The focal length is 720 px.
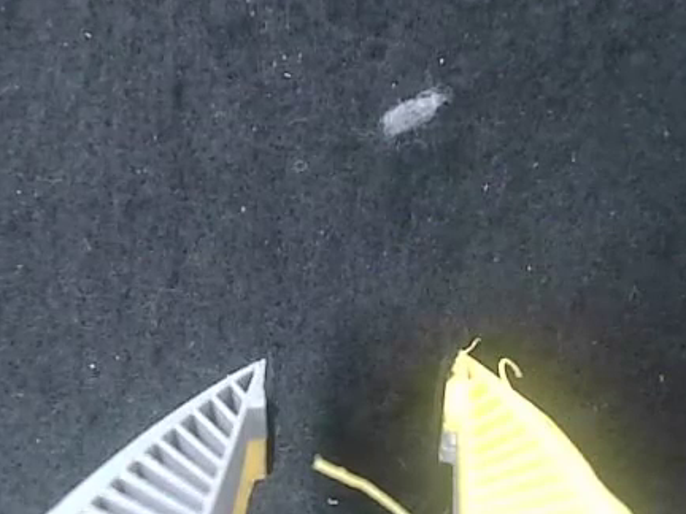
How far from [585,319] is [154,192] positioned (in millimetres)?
89

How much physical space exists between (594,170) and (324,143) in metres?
0.052

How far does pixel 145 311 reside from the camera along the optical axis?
0.149m

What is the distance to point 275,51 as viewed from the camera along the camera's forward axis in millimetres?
151

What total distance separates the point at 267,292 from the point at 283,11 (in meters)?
0.058

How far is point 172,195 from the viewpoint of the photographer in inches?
5.93

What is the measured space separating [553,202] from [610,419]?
0.041 meters

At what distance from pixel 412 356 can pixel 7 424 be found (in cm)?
8.6

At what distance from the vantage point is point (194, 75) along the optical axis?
153 mm

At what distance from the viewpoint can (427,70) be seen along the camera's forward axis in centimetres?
14.5

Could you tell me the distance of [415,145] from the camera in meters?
0.144

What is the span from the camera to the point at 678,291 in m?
0.132

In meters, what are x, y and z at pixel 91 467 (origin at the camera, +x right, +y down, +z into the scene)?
(-0.051, 0.043, 0.146)

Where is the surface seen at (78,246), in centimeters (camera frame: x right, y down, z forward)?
(-5.6, -0.2, 15.3)

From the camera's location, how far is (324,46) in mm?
149

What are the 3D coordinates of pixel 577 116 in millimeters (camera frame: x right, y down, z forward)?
(45, -27, 139)

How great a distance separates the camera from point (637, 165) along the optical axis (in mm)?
136
